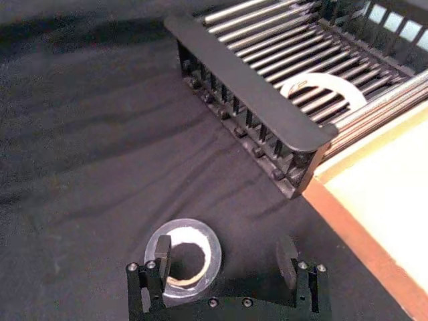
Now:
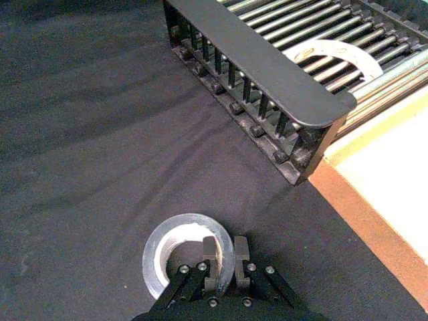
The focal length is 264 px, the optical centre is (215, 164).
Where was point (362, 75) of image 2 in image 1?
[348, 104]
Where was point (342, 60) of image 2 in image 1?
[331, 91]
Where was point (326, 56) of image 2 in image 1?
[317, 87]
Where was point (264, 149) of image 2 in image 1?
[264, 168]
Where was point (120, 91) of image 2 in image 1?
[137, 115]
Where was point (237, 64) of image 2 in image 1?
[241, 99]
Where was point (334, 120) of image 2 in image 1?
[319, 146]
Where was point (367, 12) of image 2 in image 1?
[354, 48]
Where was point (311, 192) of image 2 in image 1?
[304, 206]
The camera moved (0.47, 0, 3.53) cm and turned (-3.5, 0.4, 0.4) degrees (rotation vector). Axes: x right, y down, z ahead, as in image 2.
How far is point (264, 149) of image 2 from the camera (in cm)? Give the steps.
Same point in image 1: (264, 168)
Lens distortion: small
Corrected for the turn = (264, 168) rotated by (3.5, -0.4, -0.4) degrees = (262, 152)
Shift in y = 152 - 149 = 3 px, too small to triangulate
Depth by eye ≈ 22.8 cm
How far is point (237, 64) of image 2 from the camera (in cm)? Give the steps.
Same point in image 1: (241, 99)
Lens distortion: small
Corrected for the turn = (241, 99) rotated by (3.5, -0.4, -0.4) degrees = (239, 81)
Shift in y = 81 - 64 = 17 px
Pixels from centre = 81 - 164 = -83 px
Depth = (focal length · move down - pixels from centre · move ahead) / shift = (264 · 0 - (-83) · 3.53) / 17 = (0 - (-292.99)) / 17 = 292.99 / 17 = 17.2 cm
